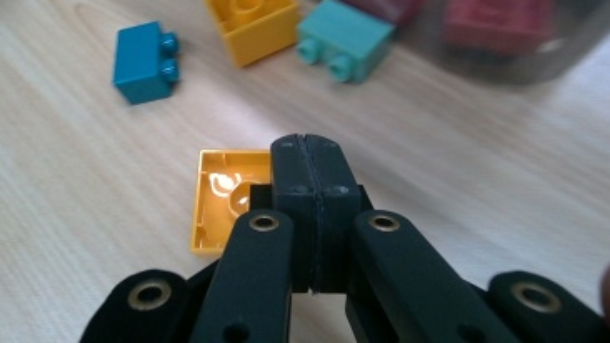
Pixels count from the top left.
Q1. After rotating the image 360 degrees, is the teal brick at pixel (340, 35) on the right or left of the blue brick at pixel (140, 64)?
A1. right

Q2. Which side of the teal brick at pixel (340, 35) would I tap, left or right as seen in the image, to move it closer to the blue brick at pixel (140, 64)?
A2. right

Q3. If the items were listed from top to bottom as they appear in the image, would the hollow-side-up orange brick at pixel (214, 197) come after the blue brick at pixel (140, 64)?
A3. yes

